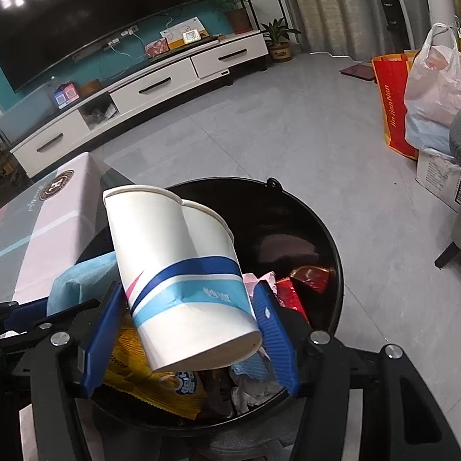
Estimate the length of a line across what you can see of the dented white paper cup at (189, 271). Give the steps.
Physical size ≈ 5.3 cm
Edges: (124, 290), (236, 258)
Apparent size = sqrt((236 - 124)^2 + (290 - 258)^2) = 116 px
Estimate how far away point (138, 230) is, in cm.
11.3
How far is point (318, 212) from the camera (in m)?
0.718
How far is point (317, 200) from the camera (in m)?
0.750
